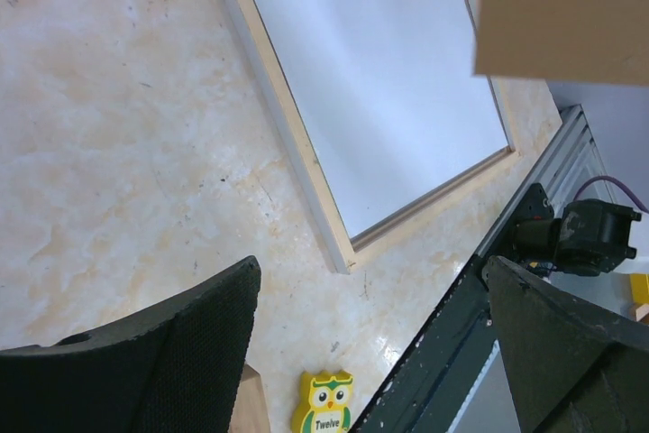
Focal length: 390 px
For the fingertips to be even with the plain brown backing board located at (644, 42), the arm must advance 14.9 centimetres.
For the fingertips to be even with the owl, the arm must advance 0.9 centimetres.
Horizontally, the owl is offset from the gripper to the left.
